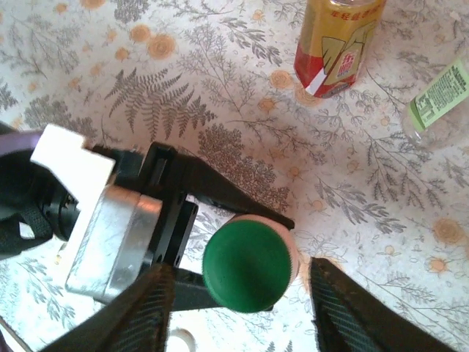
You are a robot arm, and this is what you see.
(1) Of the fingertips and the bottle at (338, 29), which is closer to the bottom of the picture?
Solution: The fingertips.
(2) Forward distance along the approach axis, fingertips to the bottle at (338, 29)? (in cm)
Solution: 20.5 centimeters.
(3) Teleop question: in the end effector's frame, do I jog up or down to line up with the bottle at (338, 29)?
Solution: Up.
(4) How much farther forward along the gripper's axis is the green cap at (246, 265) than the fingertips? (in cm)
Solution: 2.1 centimeters.
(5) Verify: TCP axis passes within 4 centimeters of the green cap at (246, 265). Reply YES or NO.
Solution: YES.
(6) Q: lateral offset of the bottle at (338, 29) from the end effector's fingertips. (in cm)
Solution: Right 8.6 centimeters.
